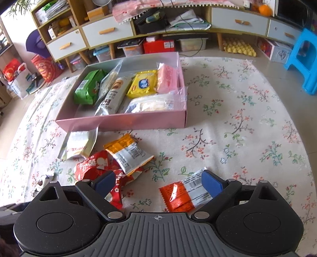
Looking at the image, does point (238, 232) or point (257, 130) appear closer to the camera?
point (238, 232)

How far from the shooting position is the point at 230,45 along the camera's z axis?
92.3 cm

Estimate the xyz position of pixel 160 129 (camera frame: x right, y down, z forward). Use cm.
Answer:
(0.3, -1.3, 25.4)

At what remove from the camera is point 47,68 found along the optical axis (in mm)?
1033

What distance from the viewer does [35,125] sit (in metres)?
0.320

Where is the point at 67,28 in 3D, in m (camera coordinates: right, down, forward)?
(-0.761, -0.905, 0.800)

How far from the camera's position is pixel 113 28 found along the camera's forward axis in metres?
0.787

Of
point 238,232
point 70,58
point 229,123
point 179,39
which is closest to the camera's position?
point 238,232

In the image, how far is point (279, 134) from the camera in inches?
8.21

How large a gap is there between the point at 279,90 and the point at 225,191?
1.029 meters

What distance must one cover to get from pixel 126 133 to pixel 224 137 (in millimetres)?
168

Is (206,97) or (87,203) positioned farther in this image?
(206,97)

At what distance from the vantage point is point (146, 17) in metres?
0.721

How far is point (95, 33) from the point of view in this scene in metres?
0.808

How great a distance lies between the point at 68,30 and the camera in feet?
2.451

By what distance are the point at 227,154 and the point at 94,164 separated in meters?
0.202

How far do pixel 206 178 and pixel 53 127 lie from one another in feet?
1.171

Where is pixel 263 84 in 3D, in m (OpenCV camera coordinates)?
(0.256, -0.127, 0.281)

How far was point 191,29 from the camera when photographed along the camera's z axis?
77.2cm

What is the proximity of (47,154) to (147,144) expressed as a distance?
0.226 meters

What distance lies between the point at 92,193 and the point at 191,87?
11.33 inches

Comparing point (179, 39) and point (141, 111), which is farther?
point (179, 39)

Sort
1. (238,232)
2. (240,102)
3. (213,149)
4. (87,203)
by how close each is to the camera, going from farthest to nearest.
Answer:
(240,102), (213,149), (87,203), (238,232)
